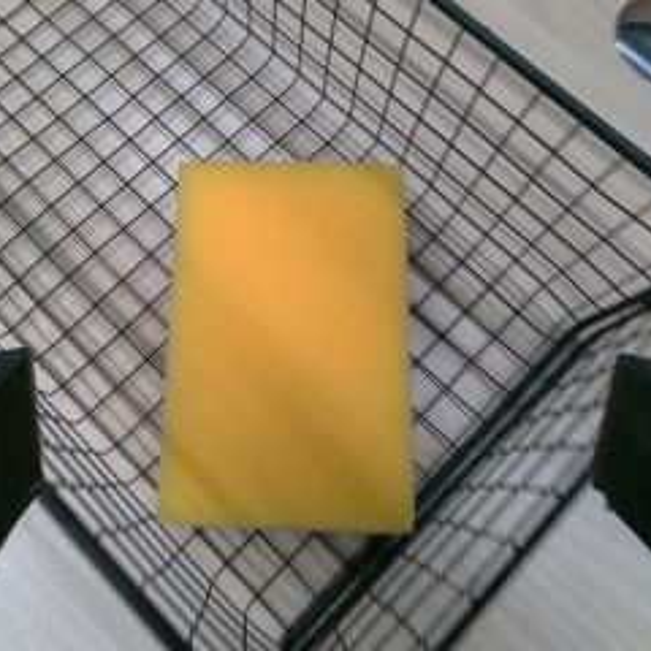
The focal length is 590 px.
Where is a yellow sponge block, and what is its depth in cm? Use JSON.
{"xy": [288, 400], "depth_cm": 15.3}
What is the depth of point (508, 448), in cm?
19.2
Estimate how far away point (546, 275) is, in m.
0.21
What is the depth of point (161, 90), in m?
0.23
